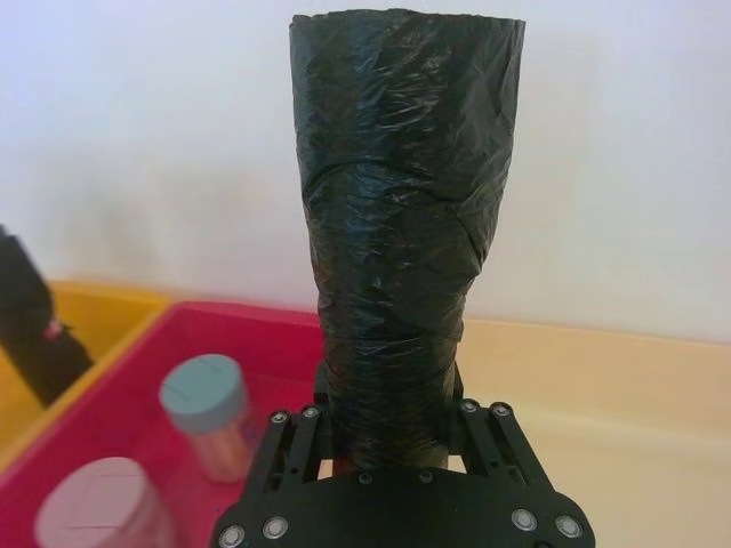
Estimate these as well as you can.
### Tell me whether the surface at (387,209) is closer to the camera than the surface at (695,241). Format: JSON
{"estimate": true}

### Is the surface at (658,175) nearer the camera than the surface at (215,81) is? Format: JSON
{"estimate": true}

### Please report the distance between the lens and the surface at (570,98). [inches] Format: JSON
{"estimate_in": 9.6}

